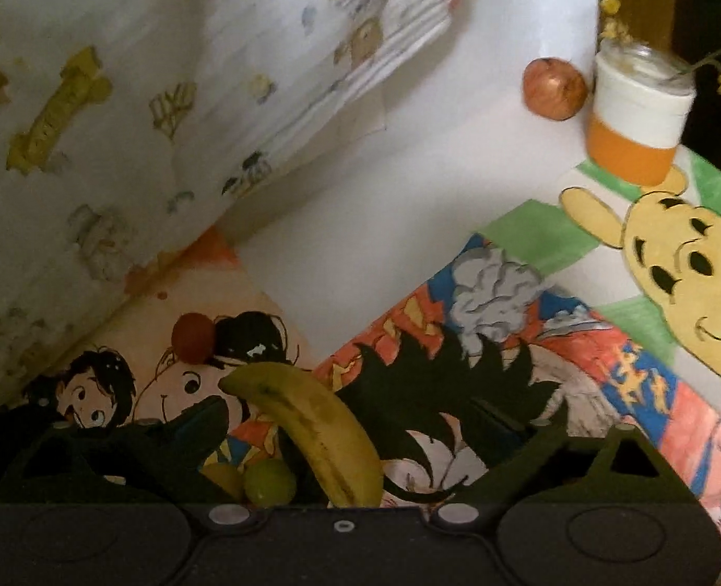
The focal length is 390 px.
Input: Tell me the distance from the viewpoint to the spot at (x=432, y=433). In mm, please. No need to be exact. Say it as you would aloud.
Output: One hundred eighty-three millimetres
Input: Tell me the distance from the viewpoint to the spot at (x=332, y=33). In mm, please. No need to be exact. Say it as you would aloud.
Output: One hundred ninety-three millimetres
Input: Tell me the distance from the viewpoint to the spot at (x=371, y=120). In mm, please. No need to be exact. Say it as you would aloud.
Output: Two hundred ninety-four millimetres
Input: Tell me the distance from the viewpoint to the spot at (x=502, y=401). In mm, please. No need to be exact. Say it as you would aloud.
Output: One hundred eighty-five millimetres
